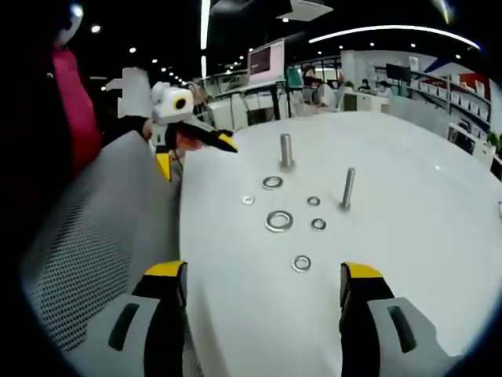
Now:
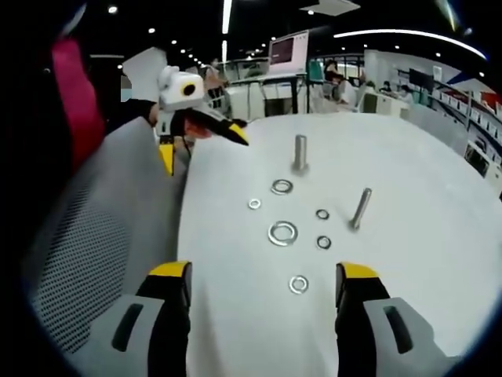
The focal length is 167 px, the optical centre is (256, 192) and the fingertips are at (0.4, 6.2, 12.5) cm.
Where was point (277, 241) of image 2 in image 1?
[274, 228]
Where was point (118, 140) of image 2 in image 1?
[115, 151]
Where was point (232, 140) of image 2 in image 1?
[221, 148]
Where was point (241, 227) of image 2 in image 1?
[238, 221]
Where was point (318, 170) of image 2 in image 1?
[304, 166]
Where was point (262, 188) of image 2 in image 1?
[254, 185]
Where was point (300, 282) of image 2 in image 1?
[303, 261]
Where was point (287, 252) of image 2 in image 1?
[285, 237]
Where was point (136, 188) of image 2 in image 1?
[134, 196]
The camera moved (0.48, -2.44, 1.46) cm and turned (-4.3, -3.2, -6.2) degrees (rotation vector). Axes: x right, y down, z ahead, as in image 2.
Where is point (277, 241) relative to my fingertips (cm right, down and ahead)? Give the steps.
Same point in image 1: (274, 228)
Lens distortion: small
Without the rotation = (274, 228) rotated by (4.3, 3.2, 6.2) degrees = (280, 218)
Shift in y = 218 − 241 = -23 px
Pixels from centre = 218 − 192 = 26 px
Depth = (focal length × move down − pixels from centre × move ahead) ÷ shift = (167 × (-2.44) − 26 × 1.46) ÷ (-23) = (-407.48 − 37.96) ÷ (-23) = -445.44 ÷ (-23) = 19.4 cm
Right of the camera ≈ 2.5 cm
Down from the camera ≈ 5.9 cm
Offset = (right, down, depth) − fingertips = (2.5, 5.9, 19.4) − (0.4, 6.2, 12.5) = (2.1, -0.3, 6.9) cm
Would closing now pinch that exact spot? no
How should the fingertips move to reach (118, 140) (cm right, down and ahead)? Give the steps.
Same point in image 1: (115, 151)
Lens distortion: significant, but it mostly cancels in the depth
Without the rotation = (115, 151) rotated by (4.3, 3.2, 6.2) degrees = (133, 125)
Shift in x = 133 − 118 = 15 px
Pixels from centre = 133 − 256 = -123 px
Depth = (focal length × move right − pixels from centre × move ahead) ÷ shift = (167 × 0.48 − (-123) × 1.46) ÷ 15 = (80.16 − (-179.58)) ÷ 15 = 259.74 ÷ 15 = 17.3 cm
Right of the camera ≈ -20.2 cm
Down from the camera ≈ -7.5 cm
Offset = (right, down, depth) − fingertips = (-20.2, -7.5, 17.3) − (0.4, 6.2, 12.5) = (-20.6, -13.7, 4.8) cm
Would closing now pinch that exact spot? no
